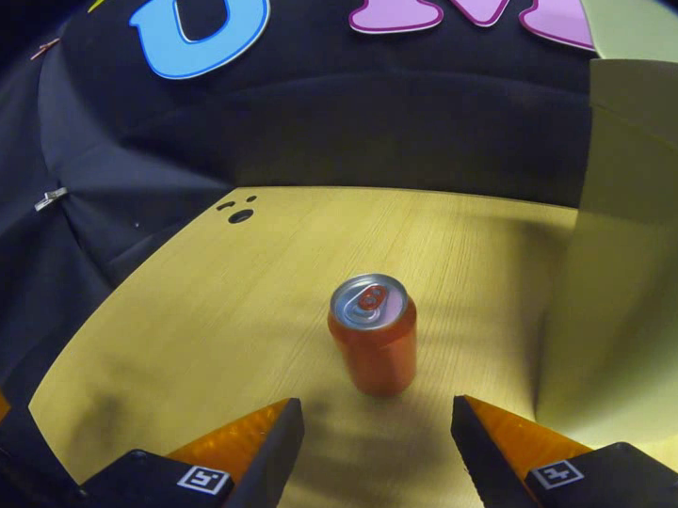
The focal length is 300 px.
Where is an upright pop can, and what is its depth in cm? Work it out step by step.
Pixel: (373, 333)
Edges: (331, 335), (415, 335)
Size in pixels = 415 - 331 = 84 px
Real size ≈ 5.5 cm
Depth = focal length · real size / size in pixels = 300 · 5.5 / 84 = 19.6 cm
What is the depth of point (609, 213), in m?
0.13
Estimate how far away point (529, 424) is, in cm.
10.2
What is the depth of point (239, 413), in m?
0.25
